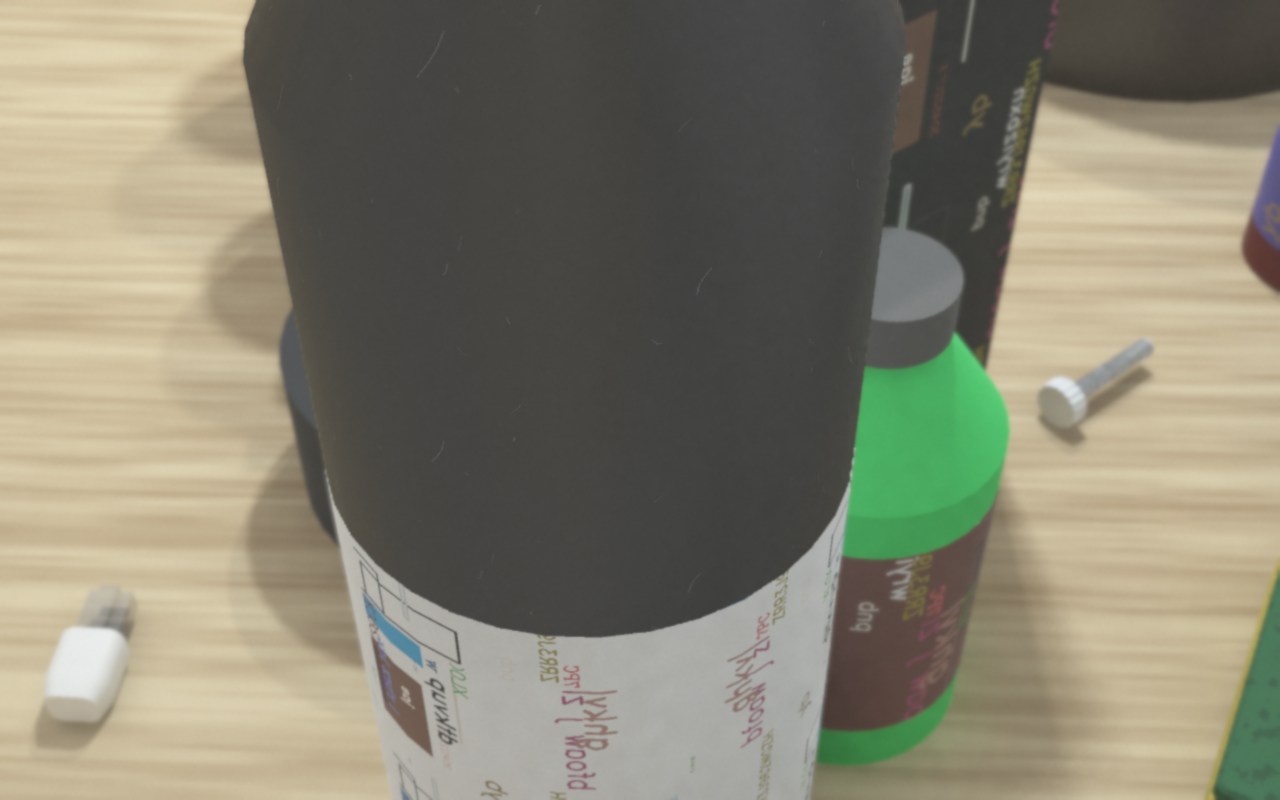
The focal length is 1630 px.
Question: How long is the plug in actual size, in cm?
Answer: 3.7 cm

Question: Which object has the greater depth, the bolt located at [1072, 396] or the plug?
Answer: the bolt

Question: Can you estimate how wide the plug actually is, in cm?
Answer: 1.8 cm

